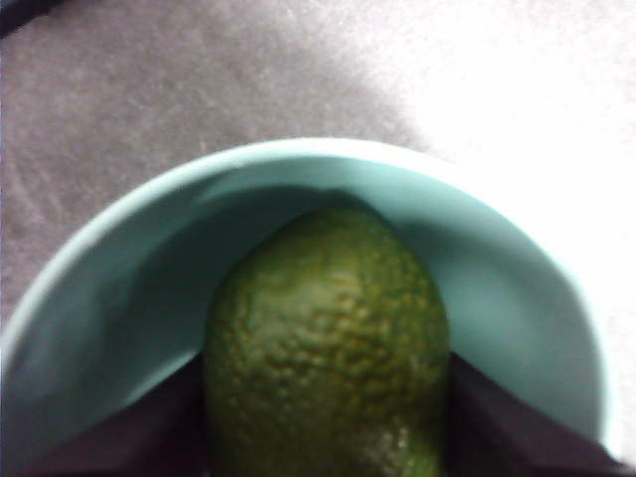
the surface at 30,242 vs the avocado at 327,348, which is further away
the surface at 30,242

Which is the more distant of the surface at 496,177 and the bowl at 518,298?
the surface at 496,177

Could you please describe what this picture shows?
A close-up view shows a bumpy dark green fruit that looks like an avocado in or just above a pale teal bowl, which sits on a grey surface.

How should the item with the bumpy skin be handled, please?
Gently, to avoid bruising it.

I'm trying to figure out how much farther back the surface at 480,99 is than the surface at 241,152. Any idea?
6.5 cm

